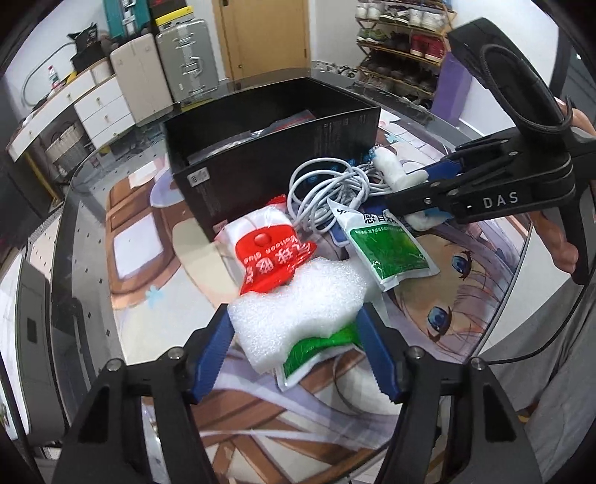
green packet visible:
Y.
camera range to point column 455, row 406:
4.6 cm.
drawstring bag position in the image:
Not visible.
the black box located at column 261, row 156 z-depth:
14.5 cm.
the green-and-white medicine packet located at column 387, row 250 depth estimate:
13.6 cm.
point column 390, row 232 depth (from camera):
14.9 cm.
